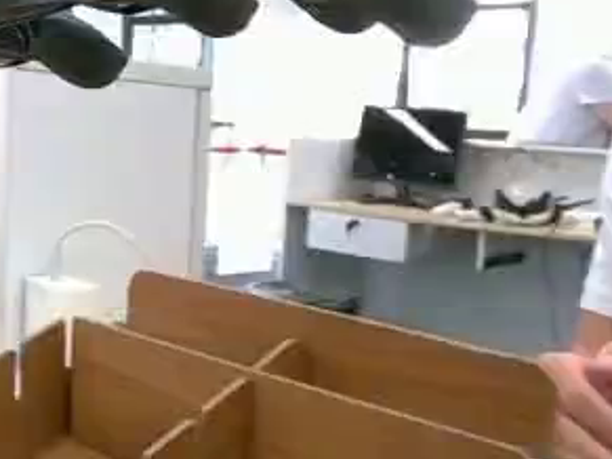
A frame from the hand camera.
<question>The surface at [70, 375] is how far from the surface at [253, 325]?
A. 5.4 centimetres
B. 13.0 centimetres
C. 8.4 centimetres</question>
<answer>C</answer>
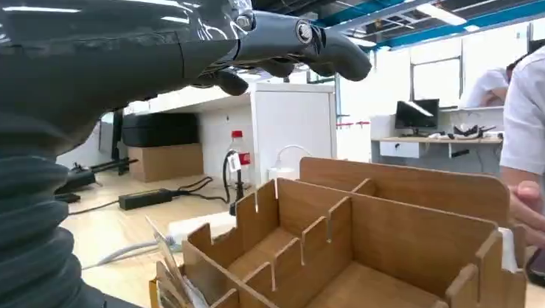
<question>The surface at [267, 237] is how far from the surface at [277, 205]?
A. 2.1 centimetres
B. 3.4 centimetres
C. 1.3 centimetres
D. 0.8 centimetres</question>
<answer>B</answer>
